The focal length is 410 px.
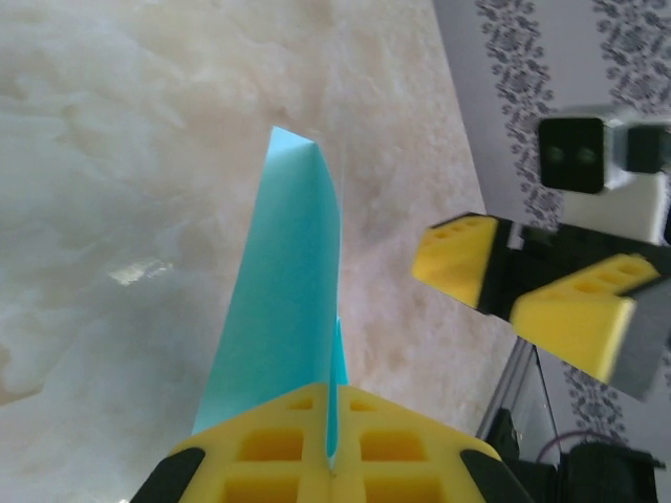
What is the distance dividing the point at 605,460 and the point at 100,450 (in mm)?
396

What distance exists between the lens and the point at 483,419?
0.476 m

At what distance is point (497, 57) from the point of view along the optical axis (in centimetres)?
59.4

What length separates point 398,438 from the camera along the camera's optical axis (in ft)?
0.231

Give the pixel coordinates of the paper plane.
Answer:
[284, 304]

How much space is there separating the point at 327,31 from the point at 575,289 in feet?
0.924

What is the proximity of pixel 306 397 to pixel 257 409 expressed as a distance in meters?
0.011

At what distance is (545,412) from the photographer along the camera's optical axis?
0.697 m

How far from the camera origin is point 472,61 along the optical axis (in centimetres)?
61.1

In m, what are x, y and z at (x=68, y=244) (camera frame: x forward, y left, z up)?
(0.162, 0.103, 0.004)

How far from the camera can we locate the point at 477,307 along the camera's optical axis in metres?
0.253

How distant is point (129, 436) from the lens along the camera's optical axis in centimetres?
16.9

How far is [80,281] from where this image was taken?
0.163 m

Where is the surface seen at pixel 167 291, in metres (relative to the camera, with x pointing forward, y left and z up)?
(0.192, 0.075, -0.017)

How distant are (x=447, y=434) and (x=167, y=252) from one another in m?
0.162

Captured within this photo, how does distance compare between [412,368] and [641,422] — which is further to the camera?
[641,422]

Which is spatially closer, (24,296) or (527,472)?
(24,296)

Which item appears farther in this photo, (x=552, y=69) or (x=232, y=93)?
(x=552, y=69)
